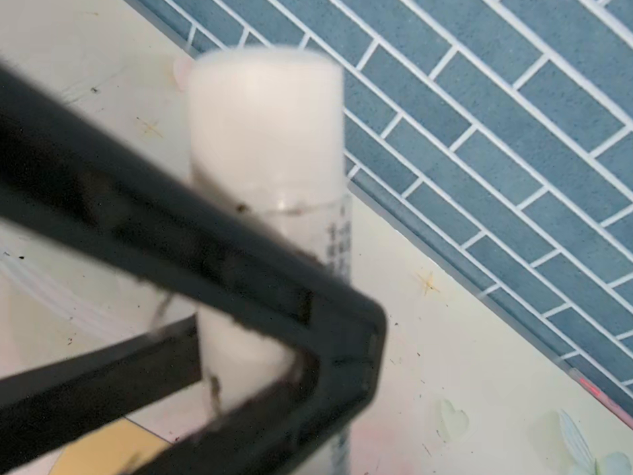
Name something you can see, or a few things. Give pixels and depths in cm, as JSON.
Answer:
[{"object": "white glue stick", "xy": [267, 162], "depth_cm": 6.3}]

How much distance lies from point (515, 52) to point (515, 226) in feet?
0.577

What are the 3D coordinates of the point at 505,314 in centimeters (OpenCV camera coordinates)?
(22.7, 8.9, 57.8)

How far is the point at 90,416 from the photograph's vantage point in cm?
7.0

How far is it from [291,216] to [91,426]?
0.046 m

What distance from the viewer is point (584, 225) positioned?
19.02 inches

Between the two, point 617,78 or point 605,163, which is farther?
point 605,163

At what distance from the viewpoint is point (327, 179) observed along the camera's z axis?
67mm

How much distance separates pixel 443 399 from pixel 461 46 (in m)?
0.308

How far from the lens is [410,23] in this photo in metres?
0.440

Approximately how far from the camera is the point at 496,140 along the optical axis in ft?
1.541

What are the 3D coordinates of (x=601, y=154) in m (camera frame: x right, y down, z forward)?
(0.254, -0.069, 0.437)

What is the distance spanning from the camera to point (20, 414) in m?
0.064

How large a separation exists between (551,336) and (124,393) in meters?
0.604

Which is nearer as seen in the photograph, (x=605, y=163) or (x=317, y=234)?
(x=317, y=234)

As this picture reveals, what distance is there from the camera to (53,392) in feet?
0.218

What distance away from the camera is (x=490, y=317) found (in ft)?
1.766

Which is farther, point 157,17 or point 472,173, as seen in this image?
point 157,17
